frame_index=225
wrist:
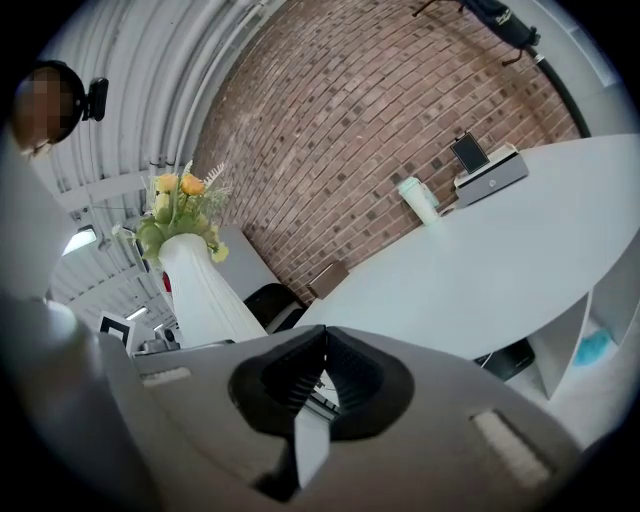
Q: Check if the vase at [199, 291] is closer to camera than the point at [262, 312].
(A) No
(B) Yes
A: B
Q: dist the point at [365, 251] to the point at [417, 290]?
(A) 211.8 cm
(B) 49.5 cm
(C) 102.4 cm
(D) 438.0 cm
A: B
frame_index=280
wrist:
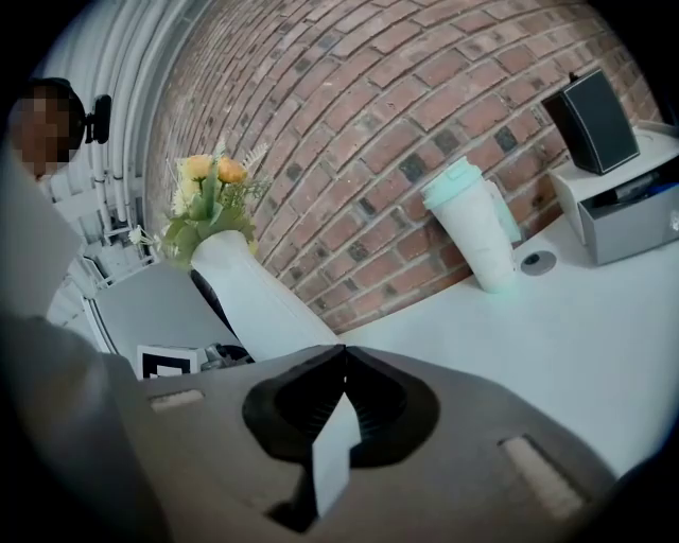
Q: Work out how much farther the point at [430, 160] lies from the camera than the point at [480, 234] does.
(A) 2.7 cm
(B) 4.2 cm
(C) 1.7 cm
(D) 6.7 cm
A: D
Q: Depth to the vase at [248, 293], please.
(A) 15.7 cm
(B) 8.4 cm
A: A
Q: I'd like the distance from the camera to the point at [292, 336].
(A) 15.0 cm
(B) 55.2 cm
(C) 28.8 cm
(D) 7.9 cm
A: A
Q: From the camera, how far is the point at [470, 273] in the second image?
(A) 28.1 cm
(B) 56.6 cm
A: A
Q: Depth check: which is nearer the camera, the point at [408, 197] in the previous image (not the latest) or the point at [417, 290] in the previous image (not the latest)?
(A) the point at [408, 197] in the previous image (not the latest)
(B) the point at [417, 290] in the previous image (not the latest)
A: B
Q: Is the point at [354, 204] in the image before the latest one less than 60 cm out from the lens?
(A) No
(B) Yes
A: A
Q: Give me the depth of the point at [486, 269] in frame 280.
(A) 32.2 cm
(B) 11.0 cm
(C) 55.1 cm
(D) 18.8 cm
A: D
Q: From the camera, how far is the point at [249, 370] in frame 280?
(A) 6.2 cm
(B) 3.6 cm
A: A
